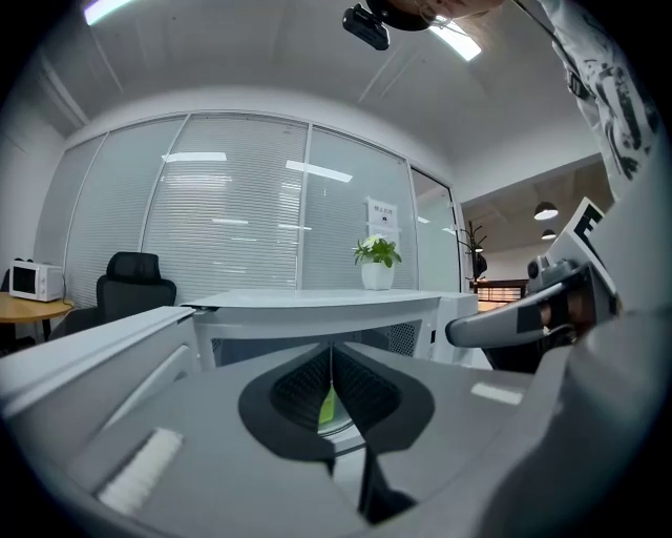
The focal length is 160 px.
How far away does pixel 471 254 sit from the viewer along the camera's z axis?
166.5 cm

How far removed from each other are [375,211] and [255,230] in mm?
932

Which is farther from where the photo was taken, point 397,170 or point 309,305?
point 397,170

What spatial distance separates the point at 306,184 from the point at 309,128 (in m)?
0.58

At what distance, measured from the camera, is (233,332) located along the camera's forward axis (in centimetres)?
13.2

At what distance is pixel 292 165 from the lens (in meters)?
1.02

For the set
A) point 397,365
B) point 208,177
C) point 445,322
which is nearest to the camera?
point 397,365

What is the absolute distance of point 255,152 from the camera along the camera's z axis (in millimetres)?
917

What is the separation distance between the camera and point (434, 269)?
161.8cm

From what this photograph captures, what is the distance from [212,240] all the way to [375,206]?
3.991 ft

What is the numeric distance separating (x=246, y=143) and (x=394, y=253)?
4.204 feet

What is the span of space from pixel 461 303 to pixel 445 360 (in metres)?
0.10

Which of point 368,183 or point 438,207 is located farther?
point 438,207

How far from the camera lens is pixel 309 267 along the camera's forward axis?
101.5 cm

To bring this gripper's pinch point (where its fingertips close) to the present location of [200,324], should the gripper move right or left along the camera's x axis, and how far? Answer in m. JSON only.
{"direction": "left", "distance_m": 0.132}

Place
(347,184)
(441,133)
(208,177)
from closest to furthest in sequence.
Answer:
(208,177), (347,184), (441,133)

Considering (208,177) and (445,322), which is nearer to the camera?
(445,322)

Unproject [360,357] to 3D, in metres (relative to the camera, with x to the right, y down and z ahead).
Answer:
(0.016, 0.054, 0.086)

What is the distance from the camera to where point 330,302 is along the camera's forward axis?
0.608ft

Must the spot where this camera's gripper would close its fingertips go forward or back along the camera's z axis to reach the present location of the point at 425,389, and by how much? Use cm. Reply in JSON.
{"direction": "back", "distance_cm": 6.5}

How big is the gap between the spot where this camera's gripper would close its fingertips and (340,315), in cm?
6.3

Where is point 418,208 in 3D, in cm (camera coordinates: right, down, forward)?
(93.5, -64.9, 158.1)

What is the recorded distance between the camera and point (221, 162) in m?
0.82

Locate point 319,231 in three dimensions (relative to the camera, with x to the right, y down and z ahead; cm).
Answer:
(-9.9, -24.1, 106.4)

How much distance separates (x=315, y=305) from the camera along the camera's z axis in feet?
0.54

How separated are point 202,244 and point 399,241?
4.850 feet

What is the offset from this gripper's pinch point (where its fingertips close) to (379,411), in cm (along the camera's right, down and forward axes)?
(1.3, 1.5, -5.2)
